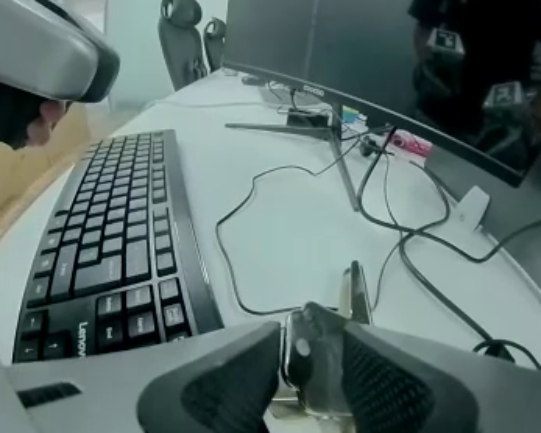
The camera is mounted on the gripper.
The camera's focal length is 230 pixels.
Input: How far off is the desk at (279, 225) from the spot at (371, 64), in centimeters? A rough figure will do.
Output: 24 centimeters
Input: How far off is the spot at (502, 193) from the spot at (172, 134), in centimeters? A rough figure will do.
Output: 48 centimeters
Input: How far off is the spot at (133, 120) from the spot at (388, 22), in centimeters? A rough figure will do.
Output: 49 centimeters
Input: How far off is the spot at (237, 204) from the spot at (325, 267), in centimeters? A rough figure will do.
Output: 12 centimeters
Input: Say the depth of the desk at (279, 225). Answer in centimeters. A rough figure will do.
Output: 24 centimeters
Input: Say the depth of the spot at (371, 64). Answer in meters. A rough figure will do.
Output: 0.25 meters
